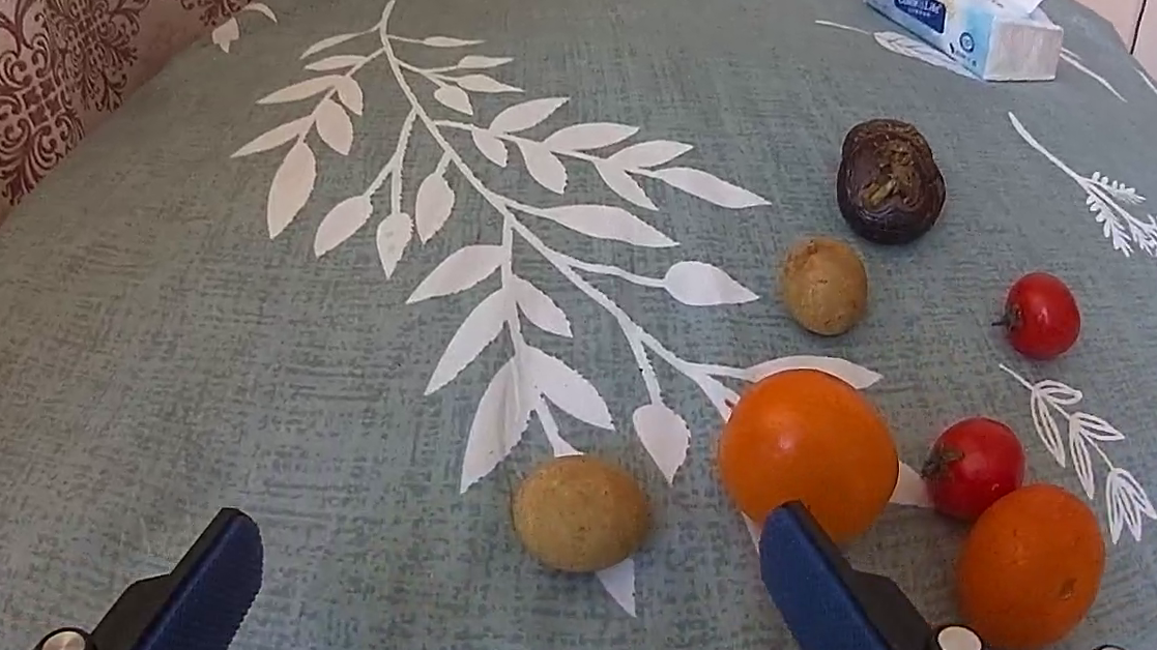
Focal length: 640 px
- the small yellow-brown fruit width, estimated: 2.9 cm
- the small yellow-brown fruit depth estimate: 12.4 cm
